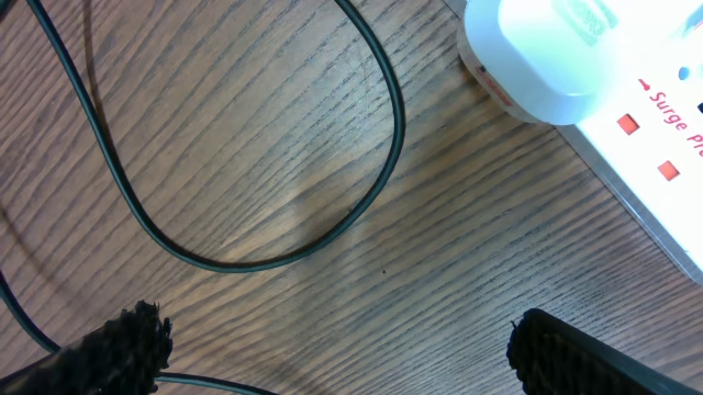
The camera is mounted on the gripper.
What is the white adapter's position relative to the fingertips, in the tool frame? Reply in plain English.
6.4 cm to the right, 6.4 cm up and 2.9 cm forward from the fingertips.
